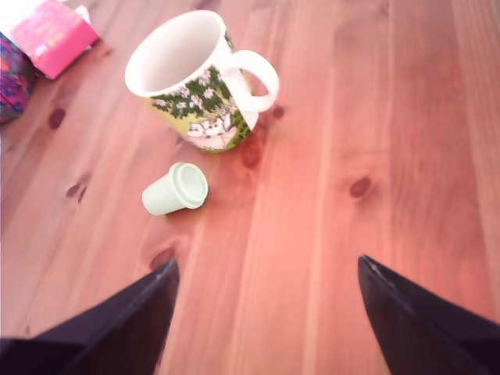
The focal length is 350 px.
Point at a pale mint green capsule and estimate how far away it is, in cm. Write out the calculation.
Pixel: (174, 189)
Edge pixels: (154, 214), (201, 172)
Size in pixels = √((201 - 154)² + (214 - 172)²) = 63 px
Real size ≈ 5.0 cm
Distance from the camera = focal length × real size / size in pixels = 350 × 5.0 / 63 = 27.8 cm
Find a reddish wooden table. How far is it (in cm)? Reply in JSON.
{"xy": [406, 117], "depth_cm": 24.2}
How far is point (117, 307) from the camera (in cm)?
9.2
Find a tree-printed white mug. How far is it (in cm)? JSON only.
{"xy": [195, 79], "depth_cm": 23.0}
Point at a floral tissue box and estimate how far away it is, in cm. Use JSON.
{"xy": [12, 79], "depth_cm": 47.2}
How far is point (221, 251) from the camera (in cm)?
24.9
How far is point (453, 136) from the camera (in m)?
0.222
